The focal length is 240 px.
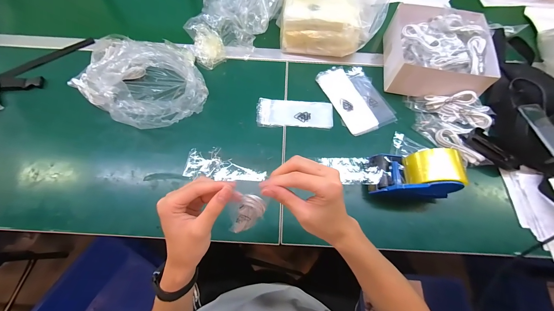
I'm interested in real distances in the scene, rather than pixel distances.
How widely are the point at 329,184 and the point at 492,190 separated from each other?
44.5 centimetres

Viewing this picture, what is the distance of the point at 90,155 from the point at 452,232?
29.50 inches

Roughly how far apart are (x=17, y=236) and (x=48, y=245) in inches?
6.52

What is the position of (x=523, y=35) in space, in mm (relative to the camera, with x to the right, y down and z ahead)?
(672, -328, 646)

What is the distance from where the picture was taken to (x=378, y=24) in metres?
0.549

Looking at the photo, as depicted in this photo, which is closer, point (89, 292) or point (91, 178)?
point (91, 178)

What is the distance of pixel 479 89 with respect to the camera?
51.9cm

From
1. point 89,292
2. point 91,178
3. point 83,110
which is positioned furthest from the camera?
point 89,292

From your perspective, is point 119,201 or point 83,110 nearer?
point 119,201

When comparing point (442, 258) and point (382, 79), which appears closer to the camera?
point (382, 79)

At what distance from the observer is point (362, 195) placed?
48.4cm

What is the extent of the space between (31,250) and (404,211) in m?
1.526

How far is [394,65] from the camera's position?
0.543 metres

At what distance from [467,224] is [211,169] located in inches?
20.37

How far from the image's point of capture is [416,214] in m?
0.470

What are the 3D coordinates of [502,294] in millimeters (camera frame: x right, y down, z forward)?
(911, 561, 958)

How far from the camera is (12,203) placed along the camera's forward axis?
1.582 feet

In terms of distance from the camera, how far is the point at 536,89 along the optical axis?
0.538m

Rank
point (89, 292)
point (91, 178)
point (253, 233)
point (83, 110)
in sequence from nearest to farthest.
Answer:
point (253, 233)
point (91, 178)
point (83, 110)
point (89, 292)

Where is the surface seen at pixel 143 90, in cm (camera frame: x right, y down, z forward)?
(-32.0, -15.6, 56.7)

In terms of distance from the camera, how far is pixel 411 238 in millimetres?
448

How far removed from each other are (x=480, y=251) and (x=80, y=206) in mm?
760

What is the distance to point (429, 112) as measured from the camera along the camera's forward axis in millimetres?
545
